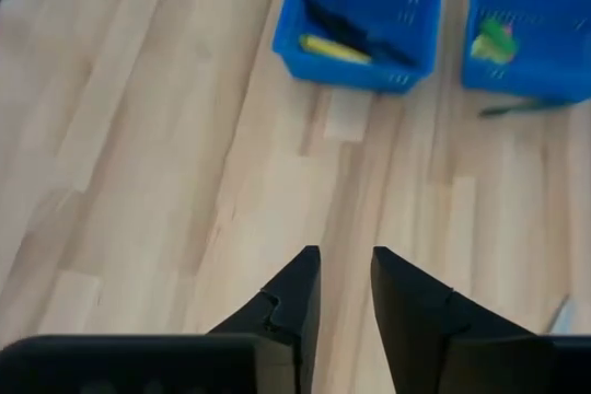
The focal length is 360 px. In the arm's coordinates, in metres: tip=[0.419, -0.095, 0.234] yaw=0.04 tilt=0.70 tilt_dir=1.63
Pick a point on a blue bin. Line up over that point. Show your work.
Blue bin: at (575, 61)
Spot straight below the gripper: (331, 302)
Gap right in the picture ≈ 0.269 m
Gap up in the picture ≈ 0.249 m
Picture right, in the arm's axes = (cos(yaw), sin(yaw)) = (cos(0.04), sin(0.04)) = (0.999, 0.040)
Picture up, in the arm's axes = (-sin(yaw), cos(yaw)) = (-0.040, 0.999)
Move = gap right · picture right + gap up · picture up = 0.269 · (0.999, 0.040) + 0.249 · (-0.040, 0.999) = (0.259, 0.260) m
Goal = tip + move = (0.419, -0.095) + (0.259, 0.260) = (0.678, 0.165) m
Length of the move = √(0.259² + 0.260²) = 0.367 m
Already lined up (within 0.02 m)? 0.367 ≥ 0.02, so no
